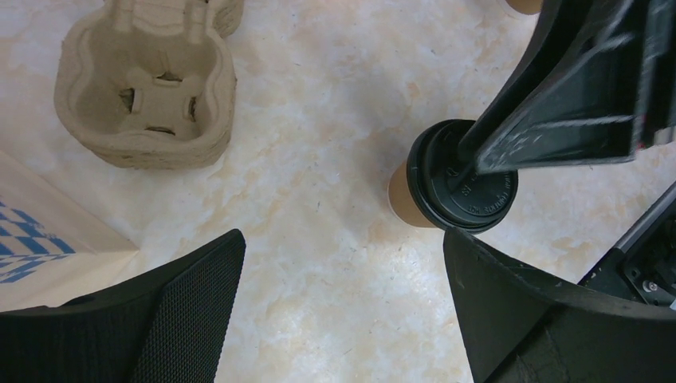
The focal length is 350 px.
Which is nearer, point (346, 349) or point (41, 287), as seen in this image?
point (41, 287)

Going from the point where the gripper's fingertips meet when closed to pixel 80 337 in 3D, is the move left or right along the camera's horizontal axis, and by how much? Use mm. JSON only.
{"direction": "left", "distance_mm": 44}

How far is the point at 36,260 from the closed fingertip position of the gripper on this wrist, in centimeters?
14.4

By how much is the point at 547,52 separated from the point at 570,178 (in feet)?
0.83

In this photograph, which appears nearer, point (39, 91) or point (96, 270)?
point (96, 270)

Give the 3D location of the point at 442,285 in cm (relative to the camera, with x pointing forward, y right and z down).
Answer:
(33.9, 9.8, 9.2)

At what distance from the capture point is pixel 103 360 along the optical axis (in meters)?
0.06

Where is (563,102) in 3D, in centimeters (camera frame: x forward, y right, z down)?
(18.5, 12.0, -4.8)

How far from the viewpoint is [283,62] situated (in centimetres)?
34.5

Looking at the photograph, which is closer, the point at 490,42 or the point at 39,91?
the point at 39,91

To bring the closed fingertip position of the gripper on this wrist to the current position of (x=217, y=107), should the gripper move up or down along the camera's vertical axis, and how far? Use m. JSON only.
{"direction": "up", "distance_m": 0.078}

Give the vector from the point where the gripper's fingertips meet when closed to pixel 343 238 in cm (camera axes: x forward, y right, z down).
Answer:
(17.5, 0.0, 2.5)

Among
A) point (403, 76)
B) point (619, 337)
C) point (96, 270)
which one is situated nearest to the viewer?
point (619, 337)

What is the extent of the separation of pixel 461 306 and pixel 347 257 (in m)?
0.20

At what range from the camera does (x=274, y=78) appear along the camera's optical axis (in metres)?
0.34

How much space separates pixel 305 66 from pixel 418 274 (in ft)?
0.77

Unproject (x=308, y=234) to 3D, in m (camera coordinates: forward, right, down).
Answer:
(0.318, -0.032, 0.040)

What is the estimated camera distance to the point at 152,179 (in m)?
0.29

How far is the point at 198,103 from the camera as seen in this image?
25.8cm

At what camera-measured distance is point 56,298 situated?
22.4 cm

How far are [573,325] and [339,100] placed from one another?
12.30 inches

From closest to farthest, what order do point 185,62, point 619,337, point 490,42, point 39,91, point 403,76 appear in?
point 619,337
point 185,62
point 39,91
point 403,76
point 490,42

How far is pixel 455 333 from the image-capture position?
0.33 m

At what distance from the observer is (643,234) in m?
0.40

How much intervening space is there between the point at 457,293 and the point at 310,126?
24.4 centimetres

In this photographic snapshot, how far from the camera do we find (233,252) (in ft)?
0.43

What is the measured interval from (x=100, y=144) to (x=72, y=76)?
0.05m
